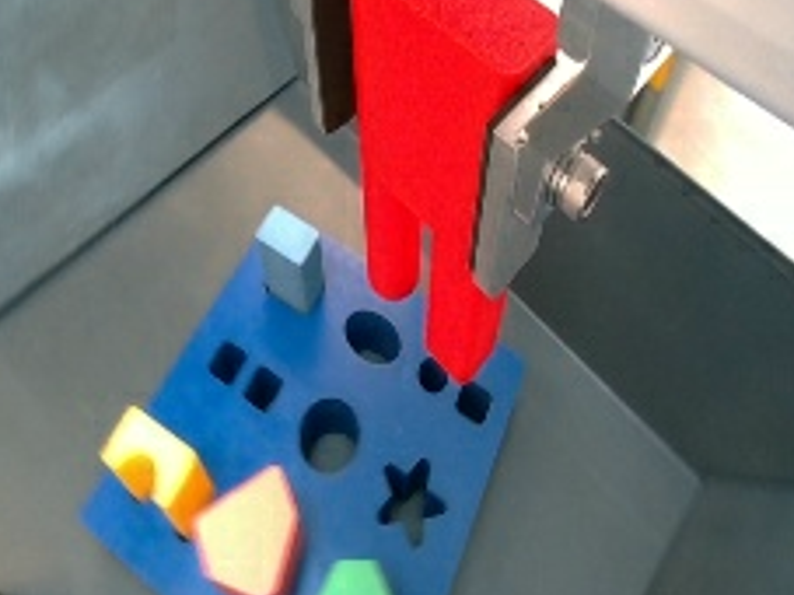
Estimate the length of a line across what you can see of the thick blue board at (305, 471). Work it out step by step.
Actual size ≈ 22.5 cm
Edges: (165, 383), (456, 566)
Size in pixels = √((456 - 165)² + (566 - 383)²) = 344 px
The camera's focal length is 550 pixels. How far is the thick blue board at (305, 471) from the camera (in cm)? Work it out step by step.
Depth = focal length · actual size / size in pixels = 550 · 22.5 / 344 = 36.0 cm
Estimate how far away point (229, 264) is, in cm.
50.1
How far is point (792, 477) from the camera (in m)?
0.375
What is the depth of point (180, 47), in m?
0.541
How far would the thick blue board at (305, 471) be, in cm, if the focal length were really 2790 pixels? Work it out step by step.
Depth = focal length · actual size / size in pixels = 2790 · 22.5 / 344 = 182.5 cm
